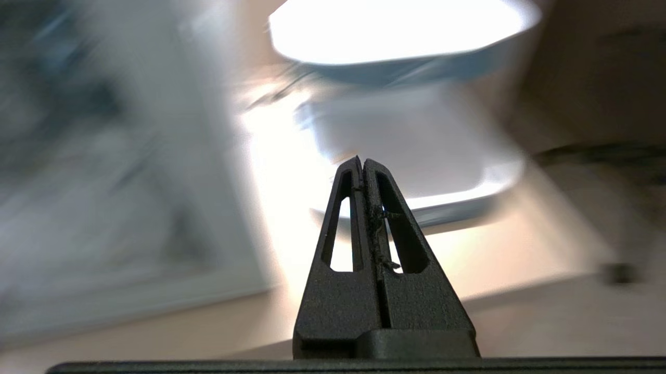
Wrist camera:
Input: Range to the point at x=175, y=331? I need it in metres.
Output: The point at x=175, y=331 lies at roughly 0.448 m from the camera.
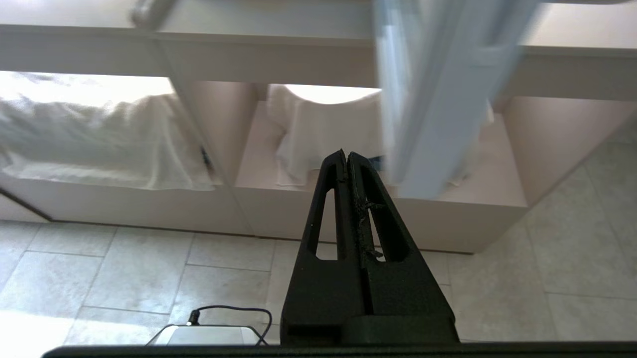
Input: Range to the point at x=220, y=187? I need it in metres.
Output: The point at x=220, y=187 lies at roughly 0.934 m from the camera.
